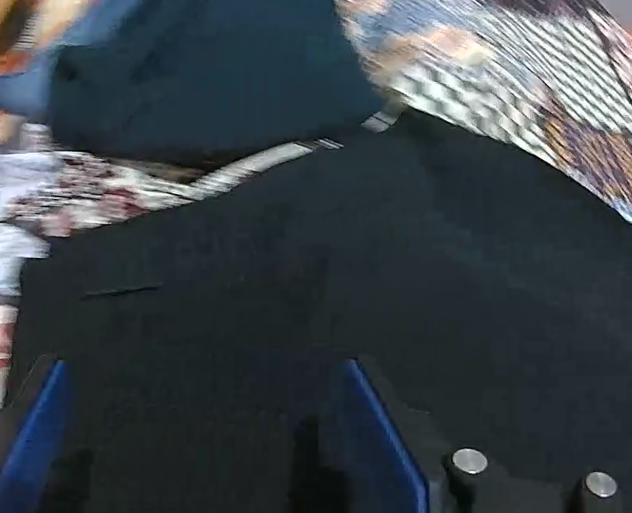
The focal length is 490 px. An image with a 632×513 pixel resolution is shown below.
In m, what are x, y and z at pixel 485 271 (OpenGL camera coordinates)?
(0.081, -0.008, -0.221)

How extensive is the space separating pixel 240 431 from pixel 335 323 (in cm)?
5.5

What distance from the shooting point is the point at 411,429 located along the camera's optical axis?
8.9 centimetres

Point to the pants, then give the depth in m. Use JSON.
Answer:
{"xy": [403, 301], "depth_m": 0.199}

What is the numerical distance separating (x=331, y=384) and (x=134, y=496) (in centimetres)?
8.2

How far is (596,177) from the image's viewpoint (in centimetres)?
39.6

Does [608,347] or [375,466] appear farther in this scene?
[608,347]

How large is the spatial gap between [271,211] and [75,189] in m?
0.155

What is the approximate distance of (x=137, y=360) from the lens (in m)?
0.195

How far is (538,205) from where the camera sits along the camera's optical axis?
265 mm

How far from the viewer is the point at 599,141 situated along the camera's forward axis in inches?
17.96

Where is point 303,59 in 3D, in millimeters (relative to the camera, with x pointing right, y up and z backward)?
(-5, 171, -401)

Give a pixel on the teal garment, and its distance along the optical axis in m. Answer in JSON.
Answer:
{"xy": [205, 48], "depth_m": 0.365}

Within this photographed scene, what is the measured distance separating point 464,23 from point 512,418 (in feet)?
1.268

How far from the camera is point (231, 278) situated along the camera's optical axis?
21.6cm

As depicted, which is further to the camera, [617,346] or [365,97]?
[365,97]

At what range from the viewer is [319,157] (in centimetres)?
26.3

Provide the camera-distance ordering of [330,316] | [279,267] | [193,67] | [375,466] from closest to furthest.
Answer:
1. [375,466]
2. [330,316]
3. [279,267]
4. [193,67]

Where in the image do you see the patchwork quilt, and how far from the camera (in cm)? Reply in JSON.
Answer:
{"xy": [505, 1], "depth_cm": 57.6}

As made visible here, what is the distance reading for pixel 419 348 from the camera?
185mm
